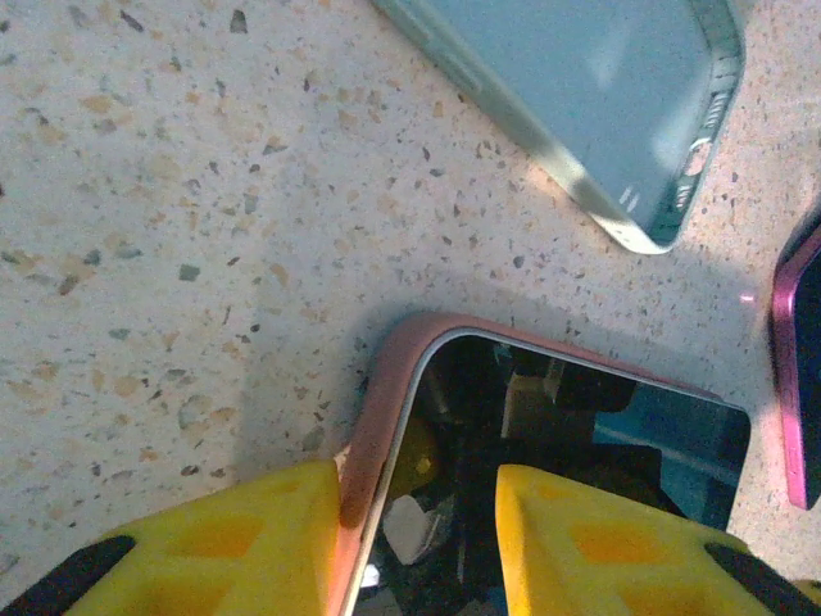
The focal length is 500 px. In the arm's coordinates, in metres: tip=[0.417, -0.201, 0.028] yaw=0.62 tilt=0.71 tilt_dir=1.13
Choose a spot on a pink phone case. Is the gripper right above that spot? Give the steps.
Pink phone case: at (386, 411)
Where the gripper would land: (417, 490)
Offset right in the picture ≈ -0.004 m
Offset up in the picture ≈ 0.015 m
Picture right, in the arm's axes = (cos(yaw), sin(yaw)) = (cos(0.62), sin(0.62)) = (0.814, 0.581)
Picture up, in the arm's axes = (-sin(yaw), cos(yaw)) = (-0.581, 0.814)
Move = offset right · picture right + offset up · picture up = -0.004 · (0.814, 0.581) + 0.015 · (-0.581, 0.814) = (-0.012, 0.010) m
New position = tip + move = (0.417, -0.201) + (-0.012, 0.010) = (0.405, -0.191) m
Length of the move = √((-0.012)² + 0.010²) = 0.016 m
Lined up (within 0.02 m)? 0.016 < 0.02, so yes
